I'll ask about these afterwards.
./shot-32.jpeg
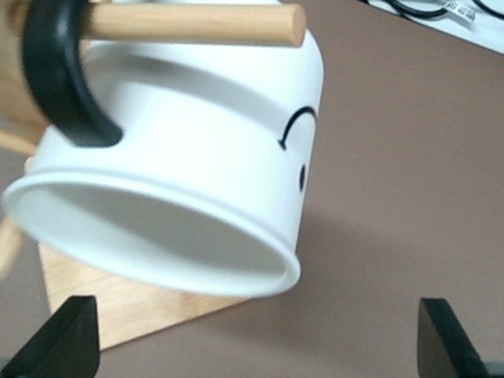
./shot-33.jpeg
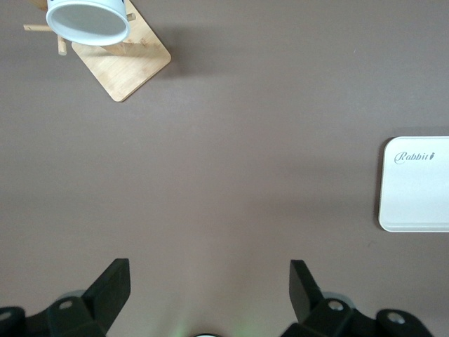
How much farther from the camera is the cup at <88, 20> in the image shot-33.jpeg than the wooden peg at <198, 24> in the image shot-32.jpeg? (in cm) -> 22.4 cm
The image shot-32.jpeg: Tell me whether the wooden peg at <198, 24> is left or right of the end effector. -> Left
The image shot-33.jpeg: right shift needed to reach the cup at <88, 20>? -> No
